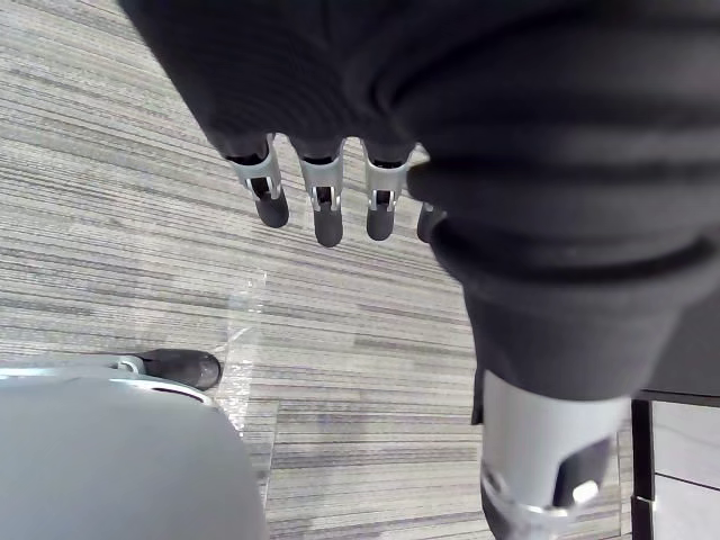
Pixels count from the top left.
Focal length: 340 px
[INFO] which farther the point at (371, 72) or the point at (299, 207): the point at (299, 207)
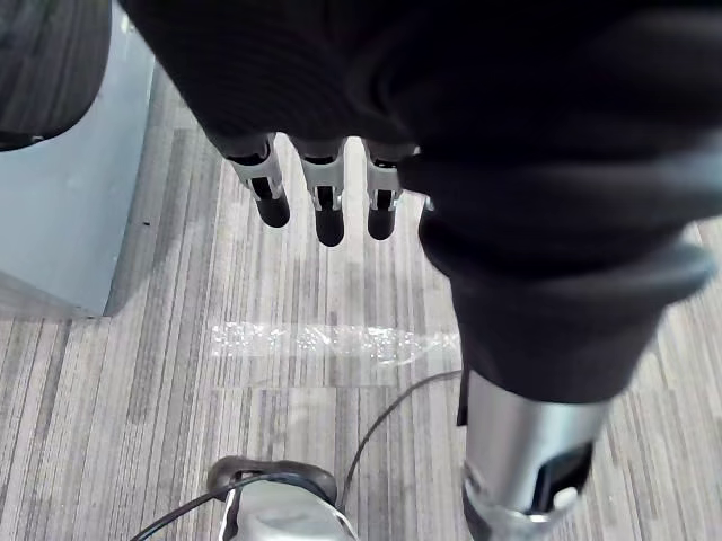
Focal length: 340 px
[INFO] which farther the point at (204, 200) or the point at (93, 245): the point at (204, 200)
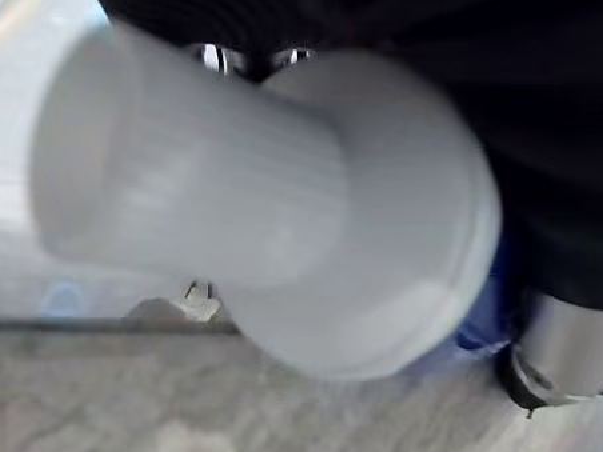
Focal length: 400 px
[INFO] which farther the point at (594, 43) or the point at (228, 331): the point at (228, 331)
